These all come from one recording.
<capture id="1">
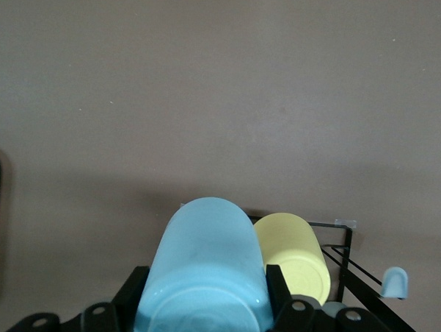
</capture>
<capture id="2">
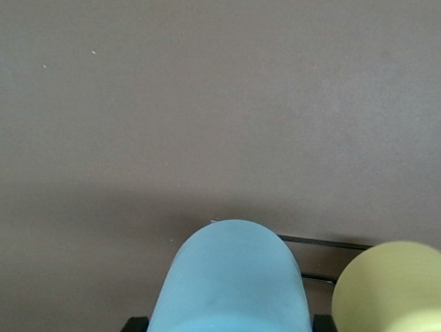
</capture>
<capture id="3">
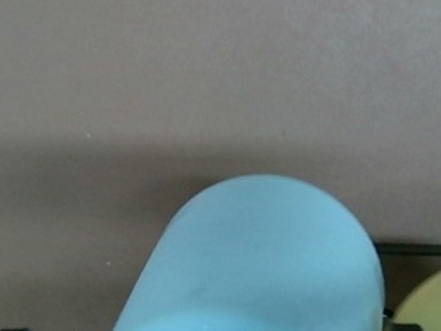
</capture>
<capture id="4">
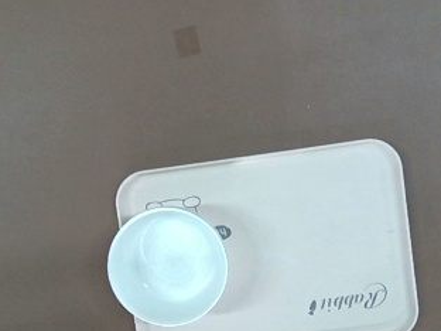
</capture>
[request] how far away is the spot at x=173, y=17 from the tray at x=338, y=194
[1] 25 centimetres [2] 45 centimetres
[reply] [1] 25 centimetres
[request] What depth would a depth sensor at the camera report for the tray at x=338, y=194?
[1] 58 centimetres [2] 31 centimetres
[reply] [1] 58 centimetres
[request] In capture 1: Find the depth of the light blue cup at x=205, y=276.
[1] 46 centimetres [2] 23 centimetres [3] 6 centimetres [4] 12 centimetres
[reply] [4] 12 centimetres
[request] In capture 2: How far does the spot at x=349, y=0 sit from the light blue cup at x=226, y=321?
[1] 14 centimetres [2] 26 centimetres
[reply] [2] 26 centimetres
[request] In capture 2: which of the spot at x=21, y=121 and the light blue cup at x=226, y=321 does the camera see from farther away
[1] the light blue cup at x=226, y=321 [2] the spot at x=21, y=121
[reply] [2] the spot at x=21, y=121
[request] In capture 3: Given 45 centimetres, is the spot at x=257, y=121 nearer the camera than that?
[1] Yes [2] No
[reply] [1] Yes
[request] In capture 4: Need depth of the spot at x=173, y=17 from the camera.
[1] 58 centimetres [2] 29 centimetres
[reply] [1] 58 centimetres
